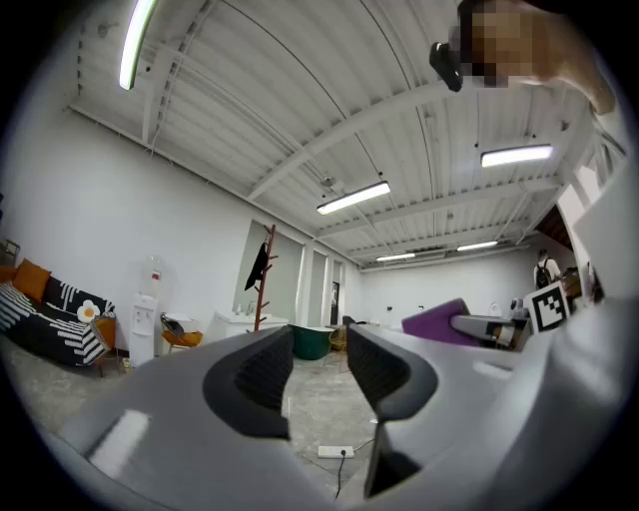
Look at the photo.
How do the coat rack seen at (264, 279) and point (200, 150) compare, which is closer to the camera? the coat rack seen at (264, 279)
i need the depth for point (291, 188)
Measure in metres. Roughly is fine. about 2.34 m
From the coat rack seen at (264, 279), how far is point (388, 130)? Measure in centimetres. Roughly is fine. about 196 cm
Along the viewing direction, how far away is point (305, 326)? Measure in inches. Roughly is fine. about 125 in
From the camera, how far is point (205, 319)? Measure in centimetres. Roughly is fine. about 168 cm
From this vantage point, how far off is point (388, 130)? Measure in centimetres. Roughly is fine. about 130 cm
